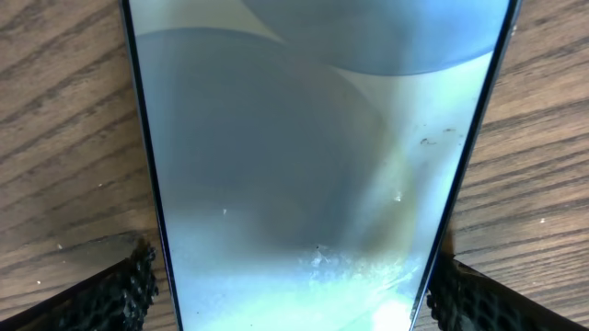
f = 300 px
sideways offset the phone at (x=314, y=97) vs gripper
I need it in centimetres. Format: JSON Use signs: + is right.
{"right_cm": 0.5}

As viewed from the wrist camera, by how much is the phone above or below the gripper's line? I need it in centimetres. Format: JSON Count down as positive.
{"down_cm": -5.6}

